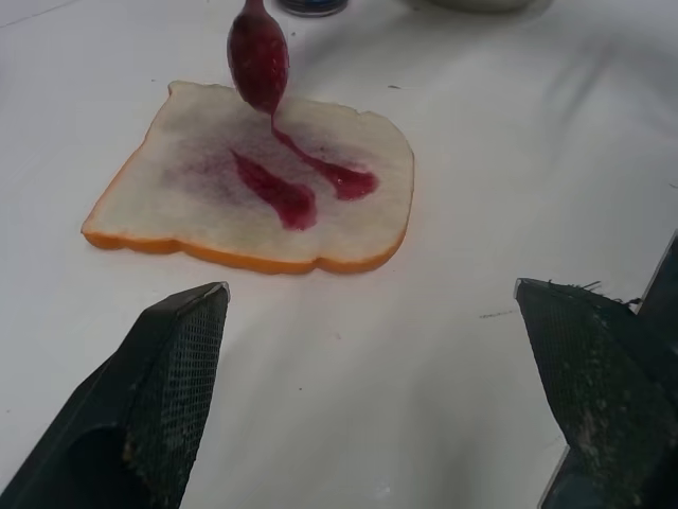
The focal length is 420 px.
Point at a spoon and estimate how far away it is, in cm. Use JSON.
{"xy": [257, 47], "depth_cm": 16.5}
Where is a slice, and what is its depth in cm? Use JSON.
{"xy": [213, 188], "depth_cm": 18.0}
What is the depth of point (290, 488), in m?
0.125
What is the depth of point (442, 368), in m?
0.147
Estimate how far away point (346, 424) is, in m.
0.136
